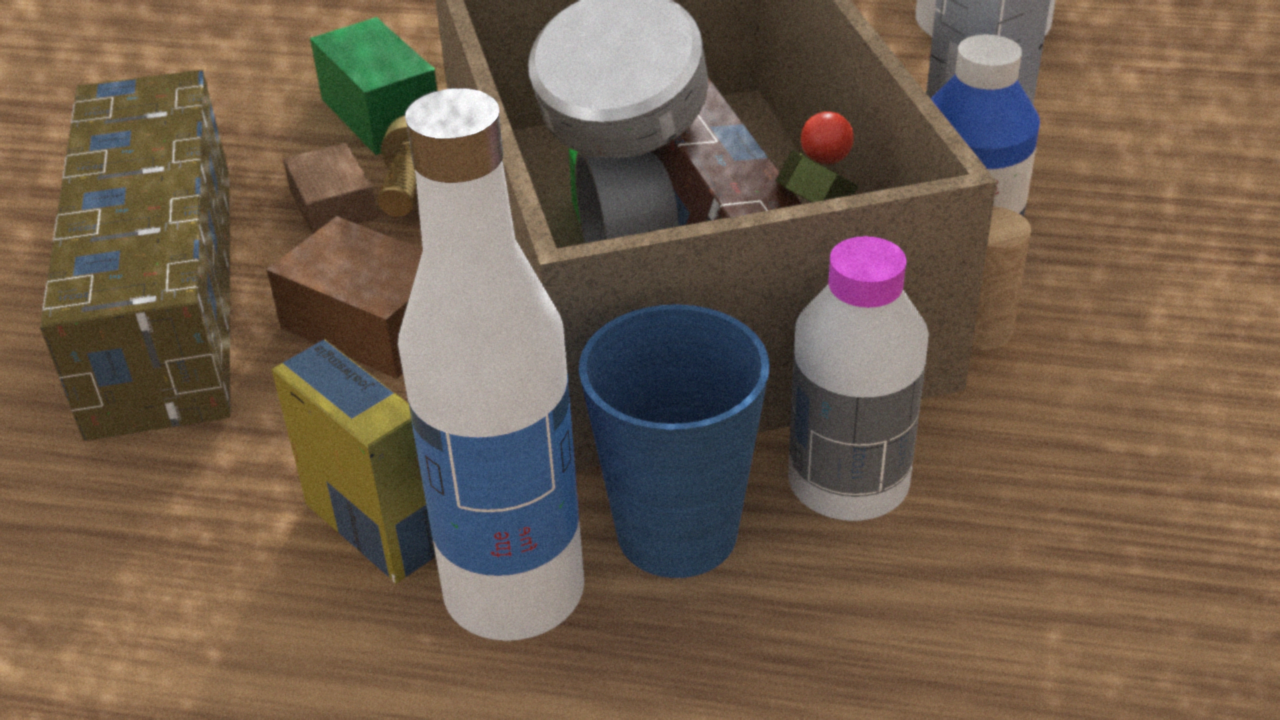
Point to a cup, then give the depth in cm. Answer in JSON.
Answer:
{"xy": [675, 465], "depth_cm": 57.2}

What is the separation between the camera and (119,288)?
0.676m

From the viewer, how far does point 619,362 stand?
614 millimetres

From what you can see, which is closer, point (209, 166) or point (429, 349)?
point (429, 349)

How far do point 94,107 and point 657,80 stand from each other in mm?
318

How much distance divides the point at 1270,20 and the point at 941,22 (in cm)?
33.2

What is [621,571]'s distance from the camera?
0.632m

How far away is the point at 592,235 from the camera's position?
78.9cm

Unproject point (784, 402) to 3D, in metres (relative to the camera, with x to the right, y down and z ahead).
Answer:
(0.067, 0.020, 0.686)

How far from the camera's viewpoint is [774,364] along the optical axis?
26.32 inches

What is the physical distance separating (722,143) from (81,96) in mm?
356

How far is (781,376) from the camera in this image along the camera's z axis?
0.675 metres

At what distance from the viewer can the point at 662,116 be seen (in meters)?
0.701

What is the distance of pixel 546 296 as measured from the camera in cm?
53.1

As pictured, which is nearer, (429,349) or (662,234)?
(429,349)

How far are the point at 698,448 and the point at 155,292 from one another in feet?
0.894

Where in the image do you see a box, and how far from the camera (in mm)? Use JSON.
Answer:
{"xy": [356, 457], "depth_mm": 591}

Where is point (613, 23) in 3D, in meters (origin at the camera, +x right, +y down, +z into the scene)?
(-0.013, -0.164, 0.722)
